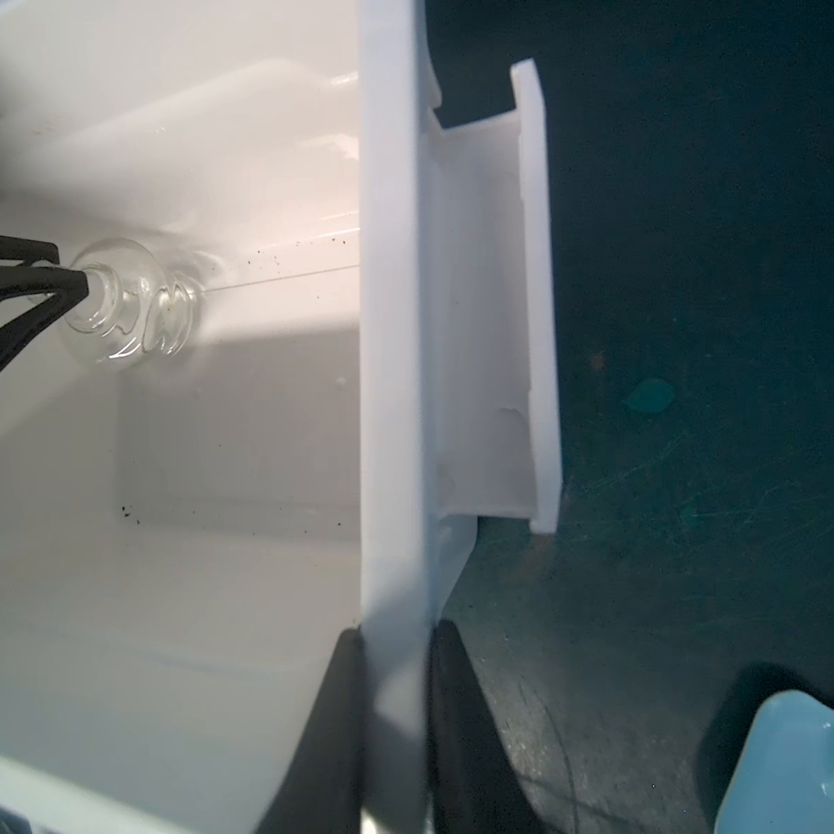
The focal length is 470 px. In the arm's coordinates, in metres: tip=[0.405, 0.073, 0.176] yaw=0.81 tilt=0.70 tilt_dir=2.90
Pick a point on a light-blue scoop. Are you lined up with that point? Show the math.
Light-blue scoop: pixel (825, 777)
Going straight down, the gripper lands at: (382, 648)
Gap right in the image ~ 0.122 m
Gap up in the image ~ -0.085 m
Image right, in the arm's axes = (cos(yaw), sin(yaw)) = (cos(0.81), sin(0.81)) = (0.689, 0.724)
Image up, in the arm's axes = (-sin(yaw), cos(yaw)) = (-0.724, 0.689)
Move = gap right * image right + gap up * image up = 0.122 * (0.689, 0.724) + (-0.085) * (-0.724, 0.689) = (0.146, 0.030) m
Goal = tip + move = (0.405, 0.073) + (0.146, 0.030) = (0.551, 0.103) m
Length of the move = sqrt(0.146**2 + 0.030**2) = 0.149 m
Lined up (within 0.02 m)? 0.149 >= 0.02, so no
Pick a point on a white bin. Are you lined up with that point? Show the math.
White bin: pixel (265, 481)
Going straight down, the gripper lands at: (382, 648)
Gap right in the image ~ -0.150 m
Gap up in the image ~ 0.017 m
Image right, in the arm's axes = (cos(yaw), sin(yaw)) = (cos(0.81), sin(0.81)) = (0.689, 0.724)
Image up, in the arm's axes = (-sin(yaw), cos(yaw)) = (-0.724, 0.689)
Move = gap right * image right + gap up * image up = -0.150 * (0.689, 0.724) + 0.017 * (-0.724, 0.689) = (-0.116, -0.097) m
Goal = tip + move = (0.405, 0.073) + (-0.116, -0.097) = (0.289, -0.024) m
Length of the move = sqrt((-0.116)**2 + (-0.097)**2) = 0.151 m
Lined up (within 0.02 m)? 0.151 >= 0.02, so no
